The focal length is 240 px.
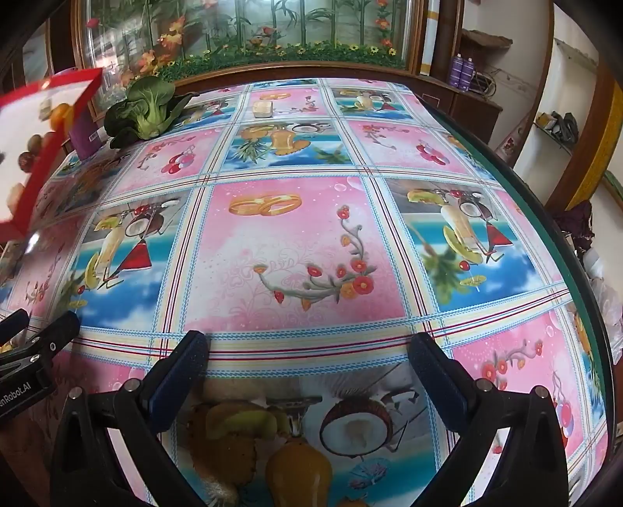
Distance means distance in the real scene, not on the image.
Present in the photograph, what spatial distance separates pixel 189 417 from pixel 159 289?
0.079m

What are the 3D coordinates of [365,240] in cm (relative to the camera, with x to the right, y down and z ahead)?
(3.7, -1.5, 15.2)

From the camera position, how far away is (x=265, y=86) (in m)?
0.361

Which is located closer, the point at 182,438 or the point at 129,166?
the point at 182,438

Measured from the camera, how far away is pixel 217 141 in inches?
9.53

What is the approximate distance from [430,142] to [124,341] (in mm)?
371

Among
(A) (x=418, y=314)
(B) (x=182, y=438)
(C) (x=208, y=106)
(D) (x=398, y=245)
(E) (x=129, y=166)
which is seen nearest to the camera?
(B) (x=182, y=438)

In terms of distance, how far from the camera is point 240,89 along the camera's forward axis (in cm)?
36.2

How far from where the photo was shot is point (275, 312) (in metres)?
0.122

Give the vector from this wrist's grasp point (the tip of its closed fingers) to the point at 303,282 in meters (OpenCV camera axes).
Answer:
(-0.004, -0.026, 0.004)

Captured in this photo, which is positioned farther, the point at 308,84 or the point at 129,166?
the point at 308,84

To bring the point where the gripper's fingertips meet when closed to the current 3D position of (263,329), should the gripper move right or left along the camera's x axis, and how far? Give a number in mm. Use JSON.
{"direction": "left", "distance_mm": 24}

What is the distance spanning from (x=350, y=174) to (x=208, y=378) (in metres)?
0.185

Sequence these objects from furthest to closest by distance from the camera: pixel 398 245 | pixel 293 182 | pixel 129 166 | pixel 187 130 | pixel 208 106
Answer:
pixel 208 106
pixel 187 130
pixel 129 166
pixel 293 182
pixel 398 245

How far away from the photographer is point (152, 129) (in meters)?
0.260

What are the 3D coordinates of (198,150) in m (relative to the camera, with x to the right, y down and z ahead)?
(-0.126, -0.128, 0.230)

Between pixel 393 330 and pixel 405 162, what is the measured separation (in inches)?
7.08

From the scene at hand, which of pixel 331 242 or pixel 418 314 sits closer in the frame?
pixel 418 314

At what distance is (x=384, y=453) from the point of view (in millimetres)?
79

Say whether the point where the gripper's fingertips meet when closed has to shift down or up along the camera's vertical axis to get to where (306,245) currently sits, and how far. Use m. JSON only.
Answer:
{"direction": "up", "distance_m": 0.048}

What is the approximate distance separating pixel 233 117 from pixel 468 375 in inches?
15.05

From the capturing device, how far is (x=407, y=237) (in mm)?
155

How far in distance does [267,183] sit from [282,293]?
10.2cm

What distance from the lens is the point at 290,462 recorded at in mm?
77

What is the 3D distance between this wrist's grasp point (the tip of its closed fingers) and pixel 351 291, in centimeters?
3.1

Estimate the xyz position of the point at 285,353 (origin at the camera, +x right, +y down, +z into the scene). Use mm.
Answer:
(-11, 43, 109)

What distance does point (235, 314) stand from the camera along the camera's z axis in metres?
0.121
